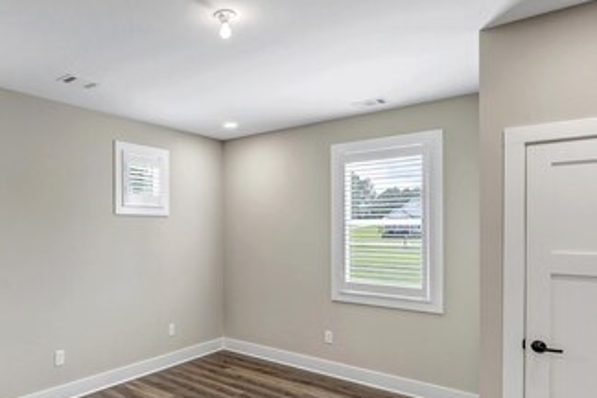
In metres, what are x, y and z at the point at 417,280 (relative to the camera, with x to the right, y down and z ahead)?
(1.02, 0.79, 4.32)

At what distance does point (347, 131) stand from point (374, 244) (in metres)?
1.18

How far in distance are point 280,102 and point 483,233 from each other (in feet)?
6.78

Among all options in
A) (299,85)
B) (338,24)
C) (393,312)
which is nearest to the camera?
(338,24)

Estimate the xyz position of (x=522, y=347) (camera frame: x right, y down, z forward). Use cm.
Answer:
(116, 83, 263)

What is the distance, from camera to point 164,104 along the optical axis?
12.8 ft

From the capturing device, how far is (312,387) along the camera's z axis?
4.20 m

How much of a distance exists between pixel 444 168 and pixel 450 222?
47 cm

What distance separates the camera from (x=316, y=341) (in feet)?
15.5

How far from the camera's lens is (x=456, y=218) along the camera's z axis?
420 centimetres

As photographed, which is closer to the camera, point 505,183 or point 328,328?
point 505,183

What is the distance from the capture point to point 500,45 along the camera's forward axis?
2.81m

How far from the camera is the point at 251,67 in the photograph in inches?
125

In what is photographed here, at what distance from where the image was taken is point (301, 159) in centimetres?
499

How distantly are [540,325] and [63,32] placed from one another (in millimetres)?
3119

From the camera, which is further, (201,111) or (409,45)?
(201,111)

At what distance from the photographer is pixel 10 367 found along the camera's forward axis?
2.99 m

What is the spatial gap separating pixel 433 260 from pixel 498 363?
5.25ft

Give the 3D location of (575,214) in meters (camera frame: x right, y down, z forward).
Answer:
(1.34, 0.11, 2.60)

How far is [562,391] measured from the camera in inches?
99.9

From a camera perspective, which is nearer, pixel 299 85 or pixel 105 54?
pixel 105 54

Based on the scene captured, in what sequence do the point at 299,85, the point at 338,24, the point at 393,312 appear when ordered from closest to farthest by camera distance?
the point at 338,24, the point at 299,85, the point at 393,312

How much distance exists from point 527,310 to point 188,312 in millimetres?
3453
